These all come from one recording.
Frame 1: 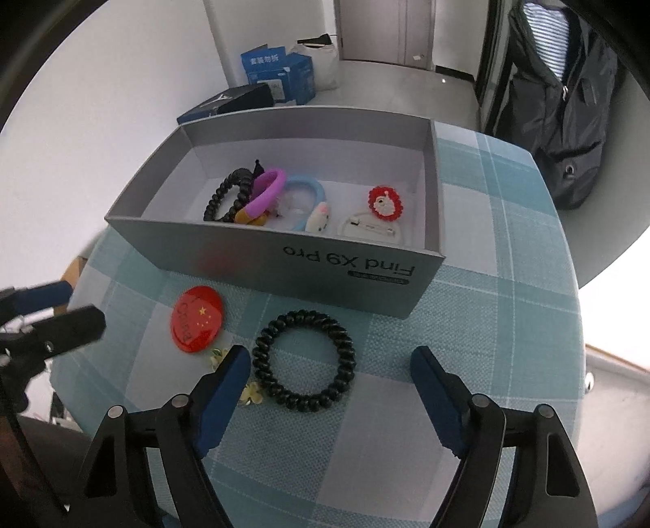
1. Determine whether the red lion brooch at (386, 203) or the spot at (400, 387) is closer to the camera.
the spot at (400, 387)
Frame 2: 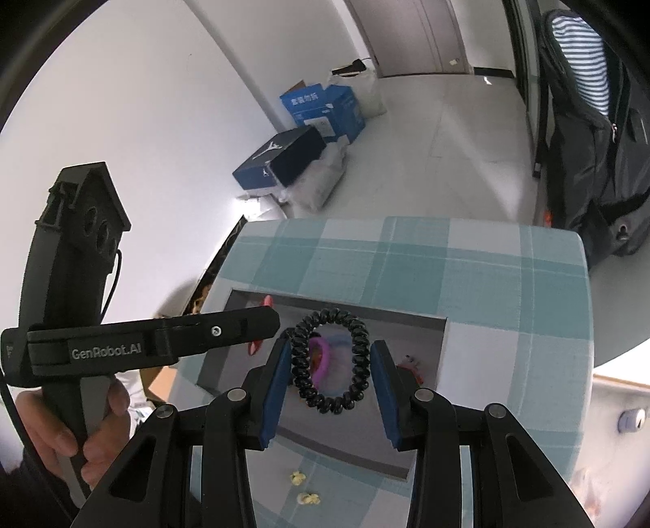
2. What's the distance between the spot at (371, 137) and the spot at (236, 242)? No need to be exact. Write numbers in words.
one hundred twelve centimetres
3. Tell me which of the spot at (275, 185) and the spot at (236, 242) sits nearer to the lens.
the spot at (236, 242)
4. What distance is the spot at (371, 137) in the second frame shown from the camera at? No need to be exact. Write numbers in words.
one hundred sixteen centimetres
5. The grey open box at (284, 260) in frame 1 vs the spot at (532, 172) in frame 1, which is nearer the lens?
the grey open box at (284, 260) in frame 1
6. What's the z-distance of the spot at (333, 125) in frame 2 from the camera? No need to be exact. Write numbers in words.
one hundred ten centimetres
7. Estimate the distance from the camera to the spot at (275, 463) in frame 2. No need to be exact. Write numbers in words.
eighteen centimetres
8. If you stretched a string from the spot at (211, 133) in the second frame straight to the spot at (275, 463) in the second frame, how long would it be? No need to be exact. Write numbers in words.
one hundred twelve centimetres
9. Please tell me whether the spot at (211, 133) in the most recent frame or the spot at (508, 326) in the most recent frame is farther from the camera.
the spot at (211, 133) in the most recent frame
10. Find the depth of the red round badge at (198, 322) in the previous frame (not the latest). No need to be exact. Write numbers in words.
thirteen centimetres
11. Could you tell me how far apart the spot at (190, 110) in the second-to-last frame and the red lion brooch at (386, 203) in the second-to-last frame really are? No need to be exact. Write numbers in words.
one hundred eleven centimetres
